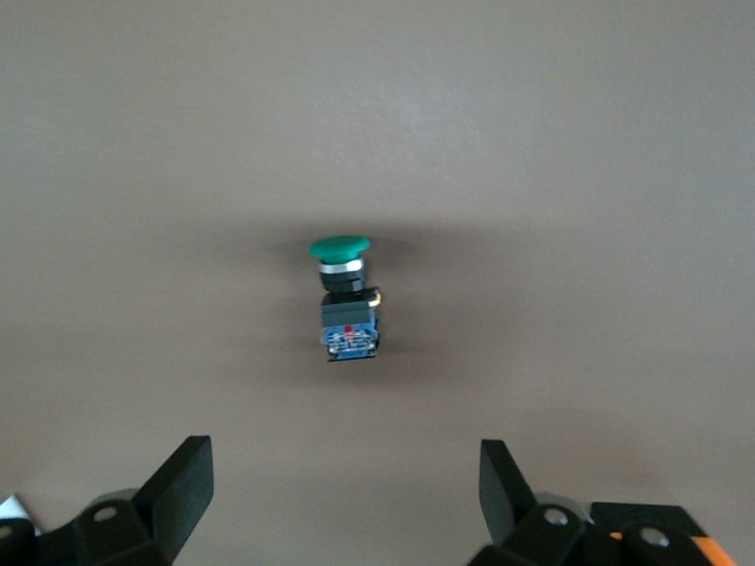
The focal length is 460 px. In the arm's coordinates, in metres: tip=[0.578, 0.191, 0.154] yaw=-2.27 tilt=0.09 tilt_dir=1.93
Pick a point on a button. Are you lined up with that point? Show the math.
Button: at (346, 301)
Going straight down, the gripper lands at: (370, 337)
Offset right in the image ≈ -0.016 m
Offset up in the image ≈ 0.023 m
Image right, in the arm's axes = (cos(yaw), sin(yaw)) = (cos(-2.27), sin(-2.27)) = (-0.644, -0.765)
Image up, in the arm's axes = (-sin(yaw), cos(yaw)) = (0.765, -0.644)
Move = offset right × image right + offset up × image up = -0.016 × (-0.644, -0.765) + 0.023 × (0.765, -0.644) = (0.028, -0.003) m
Target = tip + move = (0.578, 0.191) + (0.028, -0.003) = (0.606, 0.188) m
Distance to move = √(0.028² + (-0.003)²) = 0.028 m
Lined up (within 0.02 m)? 0.028 ≥ 0.02, so no
